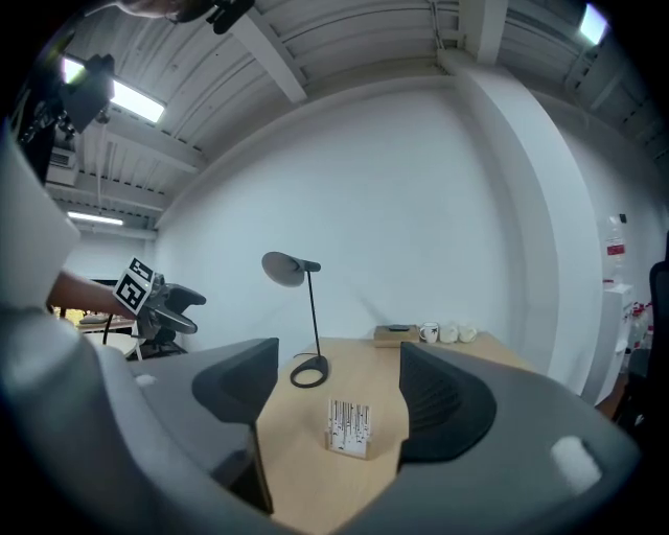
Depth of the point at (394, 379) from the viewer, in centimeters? 46.5 cm
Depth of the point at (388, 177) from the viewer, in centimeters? 86.4 cm
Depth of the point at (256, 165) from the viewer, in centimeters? 128.2 cm
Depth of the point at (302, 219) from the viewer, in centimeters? 105.9 cm
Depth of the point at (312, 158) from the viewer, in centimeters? 106.2 cm
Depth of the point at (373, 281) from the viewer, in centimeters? 87.7 cm
